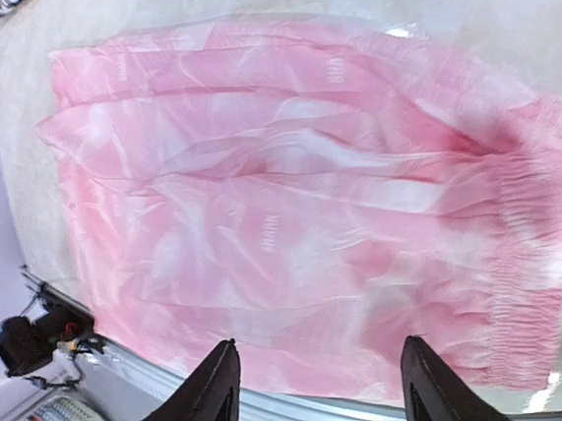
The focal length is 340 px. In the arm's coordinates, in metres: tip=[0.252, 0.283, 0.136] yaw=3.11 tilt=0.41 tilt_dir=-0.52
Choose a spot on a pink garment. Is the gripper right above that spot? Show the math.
Pink garment: at (316, 194)
Where the gripper would land: (382, 236)
Offset right in the image ~ -0.040 m
Offset up in the image ~ 0.021 m
Image right, in the arm's axes = (cos(yaw), sin(yaw)) = (cos(3.11), sin(3.11)) = (-1.000, 0.032)
Image up, in the arm's axes = (-sin(yaw), cos(yaw)) = (-0.032, -1.000)
Move = offset right * image right + offset up * image up = -0.040 * (-1.000, 0.032) + 0.021 * (-0.032, -1.000) = (0.039, -0.022) m
Target = tip + move = (0.252, 0.283) + (0.039, -0.022) = (0.291, 0.261) m
Length of the move = sqrt(0.039**2 + (-0.022)**2) = 0.045 m
Lined up (within 0.02 m)? 0.045 >= 0.02, so no
